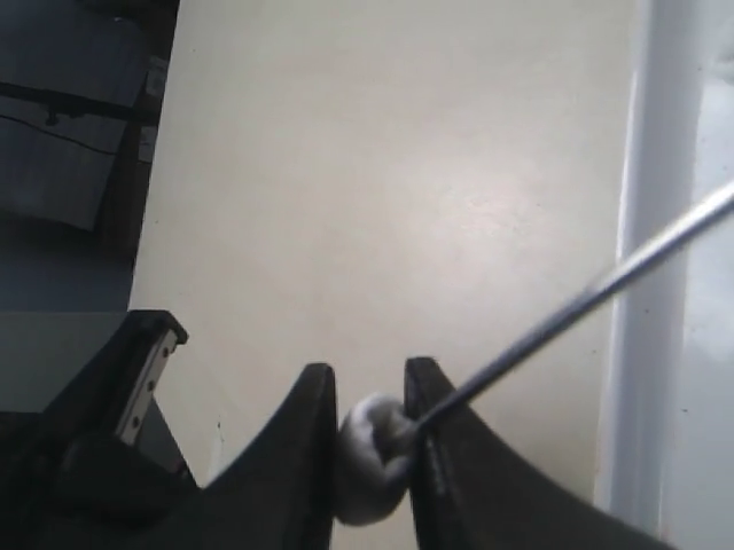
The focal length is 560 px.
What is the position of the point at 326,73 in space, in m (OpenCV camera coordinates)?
(-0.027, -0.122, 0.388)

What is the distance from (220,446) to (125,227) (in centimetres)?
119.6

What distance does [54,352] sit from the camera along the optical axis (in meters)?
1.273

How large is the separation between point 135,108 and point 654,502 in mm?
1461

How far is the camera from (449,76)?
0.284 metres

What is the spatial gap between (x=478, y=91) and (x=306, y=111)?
171mm

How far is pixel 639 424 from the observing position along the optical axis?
183 millimetres

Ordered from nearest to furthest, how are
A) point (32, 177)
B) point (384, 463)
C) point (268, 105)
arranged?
point (384, 463), point (268, 105), point (32, 177)

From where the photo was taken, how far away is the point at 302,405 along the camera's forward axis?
96mm

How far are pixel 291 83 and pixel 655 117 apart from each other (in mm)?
299

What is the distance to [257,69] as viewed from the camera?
1.608 ft

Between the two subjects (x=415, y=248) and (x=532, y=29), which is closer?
(x=532, y=29)

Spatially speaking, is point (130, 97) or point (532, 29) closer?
point (532, 29)

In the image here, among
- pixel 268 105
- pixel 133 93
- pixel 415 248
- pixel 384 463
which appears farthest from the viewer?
pixel 133 93

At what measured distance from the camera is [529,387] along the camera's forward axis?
22.4 centimetres

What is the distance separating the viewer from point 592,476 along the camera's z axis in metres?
0.198

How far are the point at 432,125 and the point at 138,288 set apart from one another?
0.558 m

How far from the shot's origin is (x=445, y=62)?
288 mm

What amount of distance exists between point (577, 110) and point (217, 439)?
38.5 centimetres

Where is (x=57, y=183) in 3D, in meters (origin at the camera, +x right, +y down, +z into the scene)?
(-0.745, -0.163, 1.383)

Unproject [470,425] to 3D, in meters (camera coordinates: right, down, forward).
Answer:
(0.016, 0.027, 0.088)

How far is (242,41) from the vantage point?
1.727 ft

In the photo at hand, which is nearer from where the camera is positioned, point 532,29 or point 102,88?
point 532,29
